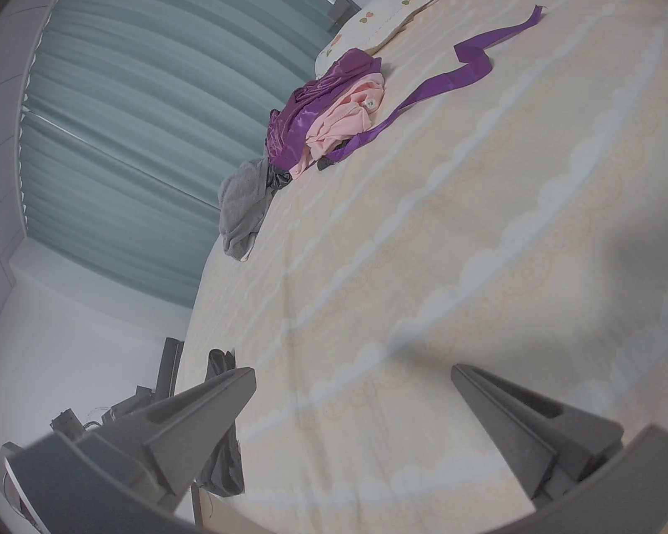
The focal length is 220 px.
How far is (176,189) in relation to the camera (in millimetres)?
1449

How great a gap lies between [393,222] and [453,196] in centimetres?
4.9

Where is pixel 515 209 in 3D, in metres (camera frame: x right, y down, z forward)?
(0.094, -0.030, 0.088)

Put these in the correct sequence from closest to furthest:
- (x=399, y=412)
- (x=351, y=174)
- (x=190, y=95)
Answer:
1. (x=399, y=412)
2. (x=351, y=174)
3. (x=190, y=95)

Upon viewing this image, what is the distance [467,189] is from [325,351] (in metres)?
0.155

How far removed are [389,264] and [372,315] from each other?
0.123 ft

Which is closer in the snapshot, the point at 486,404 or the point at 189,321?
the point at 486,404

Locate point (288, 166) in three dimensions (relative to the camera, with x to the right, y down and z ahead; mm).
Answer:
(-91, -197, 399)

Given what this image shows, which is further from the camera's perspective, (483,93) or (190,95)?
(190,95)

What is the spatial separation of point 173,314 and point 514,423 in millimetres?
3133

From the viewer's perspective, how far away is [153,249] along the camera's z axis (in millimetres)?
1795

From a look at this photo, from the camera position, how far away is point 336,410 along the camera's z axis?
134 millimetres

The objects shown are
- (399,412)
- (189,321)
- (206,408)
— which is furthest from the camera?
(189,321)

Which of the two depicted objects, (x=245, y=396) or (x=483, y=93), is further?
(x=483, y=93)

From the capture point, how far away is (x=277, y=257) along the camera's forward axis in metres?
0.320

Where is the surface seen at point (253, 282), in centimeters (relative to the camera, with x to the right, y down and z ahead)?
(-14.3, 2.8, 37.3)

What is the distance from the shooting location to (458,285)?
4.04 inches

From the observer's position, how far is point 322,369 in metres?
0.161

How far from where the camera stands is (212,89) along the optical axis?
3.356 ft

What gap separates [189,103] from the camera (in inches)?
41.18

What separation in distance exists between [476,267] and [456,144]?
0.100 meters

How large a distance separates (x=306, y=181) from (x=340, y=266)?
0.737 feet

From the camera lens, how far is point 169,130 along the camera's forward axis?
1.125m
